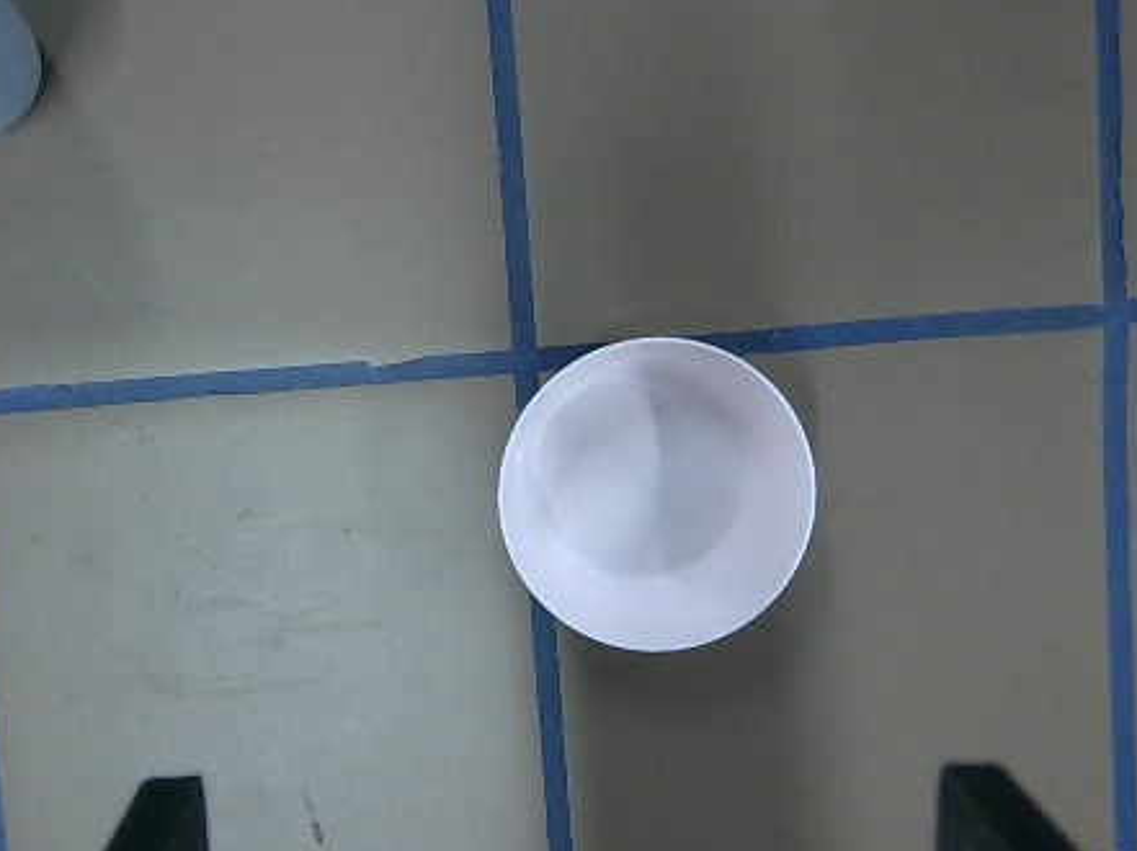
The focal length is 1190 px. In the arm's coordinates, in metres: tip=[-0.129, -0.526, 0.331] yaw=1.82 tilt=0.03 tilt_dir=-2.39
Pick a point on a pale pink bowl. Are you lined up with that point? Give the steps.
Pale pink bowl: pixel (658, 493)
Where the gripper would land: (515, 455)
Offset right in the picture ≈ 0.059 m
Offset up in the picture ≈ -0.020 m
Picture right, in the arm's axes = (cos(yaw), sin(yaw)) = (cos(1.82), sin(1.82)) = (-0.247, 0.969)
Picture up, in the arm's axes = (-sin(yaw), cos(yaw)) = (-0.969, -0.247)
Move = offset right × picture right + offset up × picture up = 0.059 × (-0.247, 0.969) + (-0.020) × (-0.969, -0.247) = (0.005, 0.062) m
Target = tip + move = (-0.129, -0.526) + (0.005, 0.062) = (-0.124, -0.464) m
Distance to move = √(0.005² + 0.062²) = 0.062 m
Lined up (within 0.02 m)? 0.062 ≥ 0.02, so no
